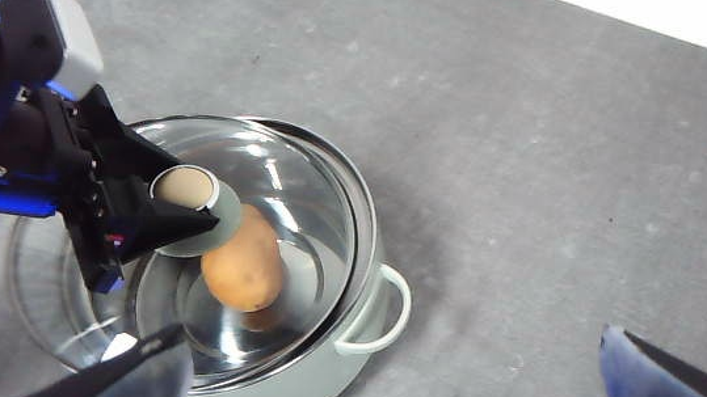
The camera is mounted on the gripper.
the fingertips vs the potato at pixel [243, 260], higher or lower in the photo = lower
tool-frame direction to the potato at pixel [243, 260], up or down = down
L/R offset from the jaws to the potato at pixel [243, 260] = 0.121 metres to the left
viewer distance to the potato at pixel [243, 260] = 0.468 metres
